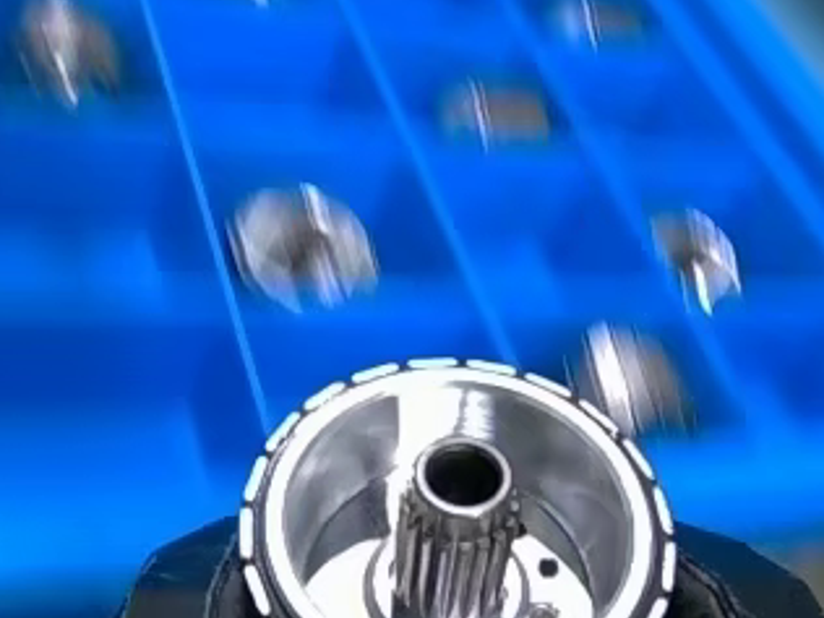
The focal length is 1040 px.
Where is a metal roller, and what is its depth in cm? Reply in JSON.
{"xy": [455, 585], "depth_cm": 8.2}
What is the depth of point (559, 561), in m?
0.092
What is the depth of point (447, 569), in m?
0.081
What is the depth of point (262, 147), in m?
0.225
